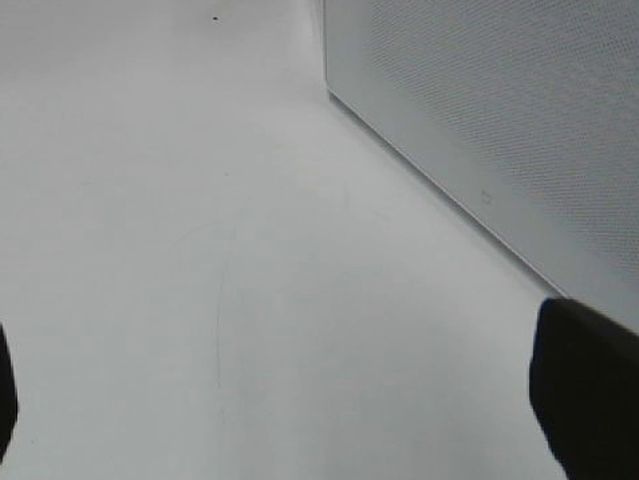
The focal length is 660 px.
### Judging by depth only, is the point at (632, 468) nearer to the viewer than the point at (379, 142)?
yep

### Estimate the camera's range to the point at (604, 224). (in cm) Round it. Leave out the unit.
35

### I want to know how far the point at (125, 47) is from the camera. (in cm) Round it. Leave out the unit.
60

